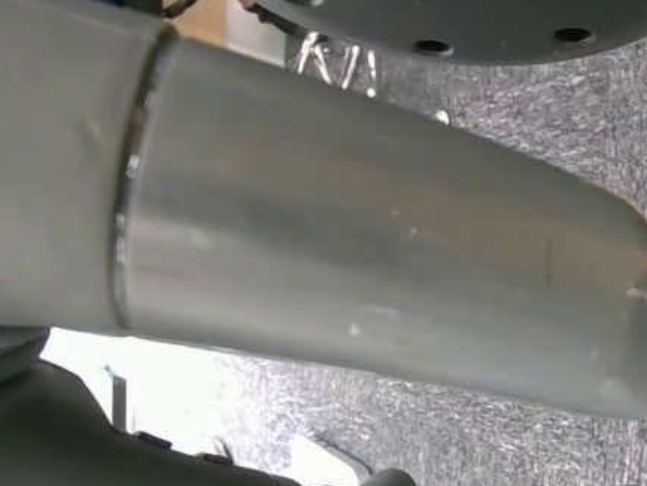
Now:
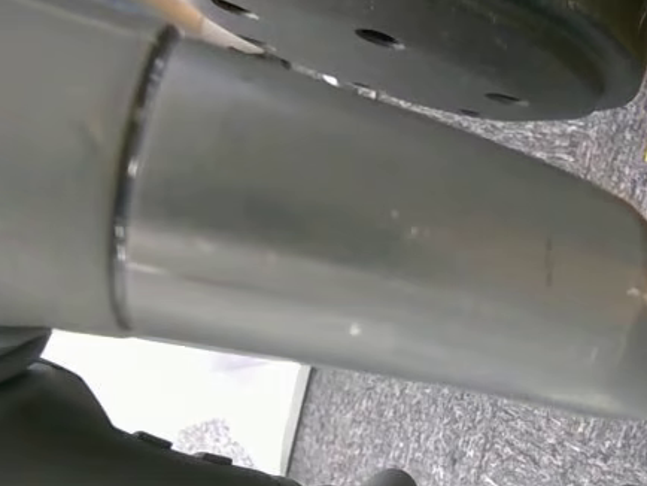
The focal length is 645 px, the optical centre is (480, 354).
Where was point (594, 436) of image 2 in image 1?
out of view
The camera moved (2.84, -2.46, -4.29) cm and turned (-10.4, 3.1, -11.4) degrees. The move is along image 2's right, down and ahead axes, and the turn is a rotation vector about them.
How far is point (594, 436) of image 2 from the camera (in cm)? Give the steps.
In image 1: out of view, so can't triangulate
Estimated depth ~ 74.6 cm
